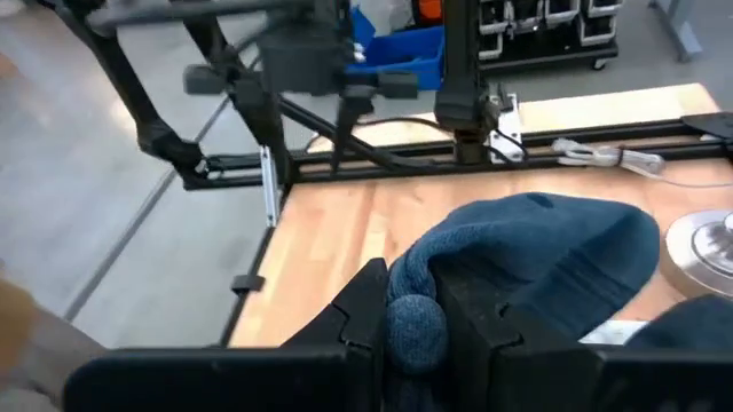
- Under 4 cm from the camera, the spot @ (414, 326)? Return a boolean.
- false
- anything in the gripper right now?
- Yes, it's pinching a piece of dark blue fabric.
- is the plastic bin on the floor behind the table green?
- No, it's blue.
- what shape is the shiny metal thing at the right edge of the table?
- It's round, like a disc with a raised center.
